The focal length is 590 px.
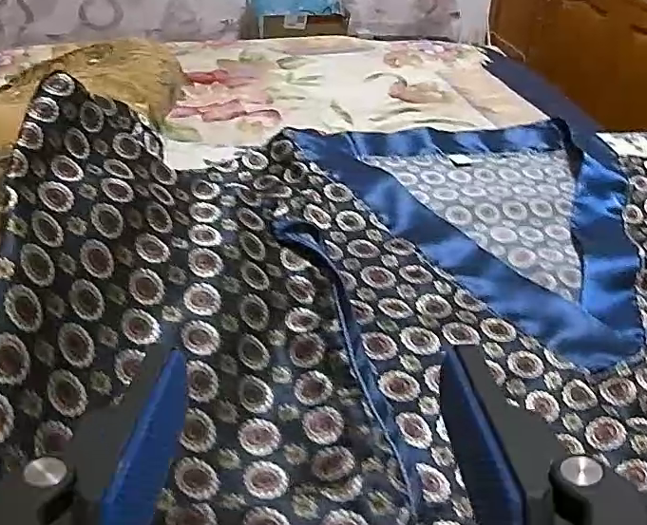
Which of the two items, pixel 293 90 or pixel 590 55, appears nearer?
pixel 293 90

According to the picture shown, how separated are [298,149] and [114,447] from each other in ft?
0.94

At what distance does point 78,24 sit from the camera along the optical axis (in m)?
1.80

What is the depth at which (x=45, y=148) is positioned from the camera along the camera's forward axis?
215 millimetres

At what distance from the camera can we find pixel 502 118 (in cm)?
117.1

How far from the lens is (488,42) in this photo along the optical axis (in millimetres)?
2300

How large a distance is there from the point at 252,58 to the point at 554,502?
1.38m

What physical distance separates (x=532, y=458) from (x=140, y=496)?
0.06 meters

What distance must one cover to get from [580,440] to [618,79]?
1.76 m

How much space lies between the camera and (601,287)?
0.28 meters

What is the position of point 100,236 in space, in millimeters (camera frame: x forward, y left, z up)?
(217, 87, 9)

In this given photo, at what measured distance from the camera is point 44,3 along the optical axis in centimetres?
171.3

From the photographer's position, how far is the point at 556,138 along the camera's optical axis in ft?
1.41

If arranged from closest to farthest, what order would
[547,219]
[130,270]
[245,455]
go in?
[245,455] → [130,270] → [547,219]

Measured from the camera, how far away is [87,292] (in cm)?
19.9

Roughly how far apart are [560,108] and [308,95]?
58.9cm

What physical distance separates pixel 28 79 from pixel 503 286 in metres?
0.34

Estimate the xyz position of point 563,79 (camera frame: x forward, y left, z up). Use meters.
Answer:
(1.890, -0.863, 0.639)

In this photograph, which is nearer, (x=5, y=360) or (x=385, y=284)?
(x=5, y=360)

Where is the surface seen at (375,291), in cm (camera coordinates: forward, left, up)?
(27.4, -2.4, -1.4)

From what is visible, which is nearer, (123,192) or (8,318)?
(8,318)

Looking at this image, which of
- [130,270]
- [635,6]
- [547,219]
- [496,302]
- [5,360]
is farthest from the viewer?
[635,6]

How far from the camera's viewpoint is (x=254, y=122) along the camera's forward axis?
1.06 meters
